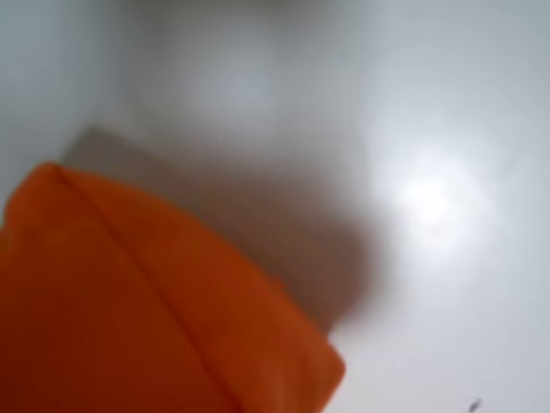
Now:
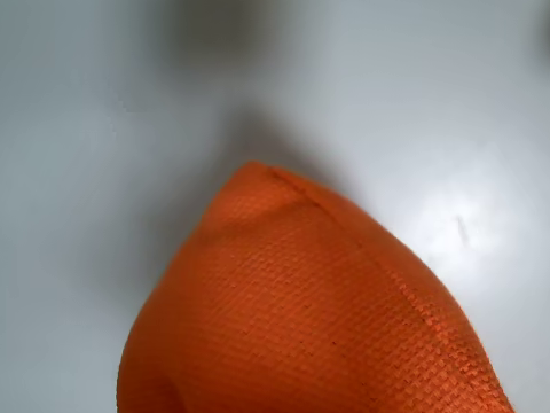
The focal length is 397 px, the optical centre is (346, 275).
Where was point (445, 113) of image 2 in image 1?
out of view
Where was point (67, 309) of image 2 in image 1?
out of view
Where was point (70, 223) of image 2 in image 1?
out of view
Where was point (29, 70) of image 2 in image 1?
out of view
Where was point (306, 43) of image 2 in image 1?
out of view
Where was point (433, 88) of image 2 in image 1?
out of view
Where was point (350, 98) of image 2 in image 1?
out of view
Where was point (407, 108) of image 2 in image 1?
out of view
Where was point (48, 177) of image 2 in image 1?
out of view
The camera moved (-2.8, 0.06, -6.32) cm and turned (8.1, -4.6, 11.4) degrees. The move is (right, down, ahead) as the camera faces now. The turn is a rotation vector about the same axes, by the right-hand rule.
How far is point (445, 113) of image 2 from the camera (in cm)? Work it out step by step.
Match in image 1: out of view, so can't triangulate
Depth by eye ≈ 14.2 cm
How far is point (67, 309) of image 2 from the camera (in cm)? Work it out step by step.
Match in image 1: out of view, so can't triangulate
Depth by eye ≈ 17.7 cm
